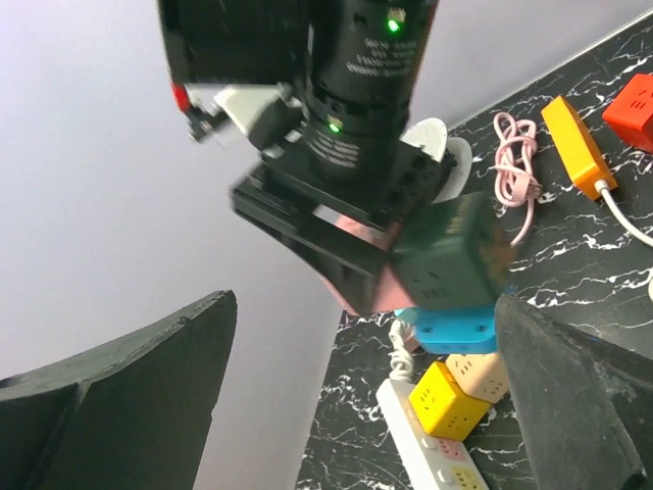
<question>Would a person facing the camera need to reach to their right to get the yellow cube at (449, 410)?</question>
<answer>No</answer>
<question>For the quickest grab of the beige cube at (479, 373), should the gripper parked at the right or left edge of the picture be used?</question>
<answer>Right</answer>
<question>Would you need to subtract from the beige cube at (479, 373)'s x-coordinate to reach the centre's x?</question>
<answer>Yes</answer>
